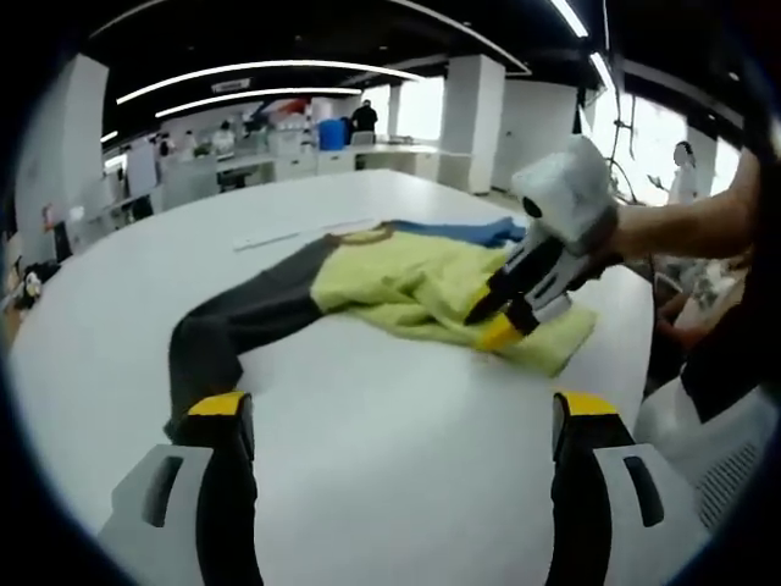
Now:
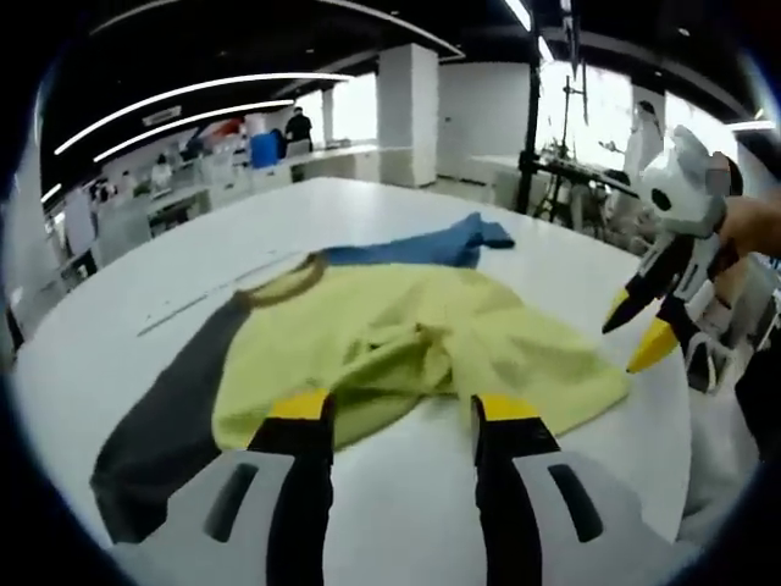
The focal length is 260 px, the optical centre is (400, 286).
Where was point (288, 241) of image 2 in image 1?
[363, 211]
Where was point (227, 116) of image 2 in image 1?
[294, 96]
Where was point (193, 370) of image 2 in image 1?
[293, 271]
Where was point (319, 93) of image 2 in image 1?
[387, 88]
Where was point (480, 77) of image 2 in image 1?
[544, 97]
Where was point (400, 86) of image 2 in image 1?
[467, 93]
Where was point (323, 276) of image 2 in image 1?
[392, 236]
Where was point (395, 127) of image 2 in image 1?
[458, 133]
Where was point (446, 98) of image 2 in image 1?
[509, 112]
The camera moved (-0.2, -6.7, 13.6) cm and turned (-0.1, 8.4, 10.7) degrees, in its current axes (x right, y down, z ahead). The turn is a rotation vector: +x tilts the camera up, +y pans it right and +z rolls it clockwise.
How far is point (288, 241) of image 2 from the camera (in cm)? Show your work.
Same point in image 1: (363, 211)
Lens distortion: too large to triangulate
Depth by eye ≈ 42.0 cm
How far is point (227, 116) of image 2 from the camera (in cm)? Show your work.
Same point in image 1: (294, 96)
Lens distortion: too large to triangulate
Depth by eye ≈ 406.0 cm
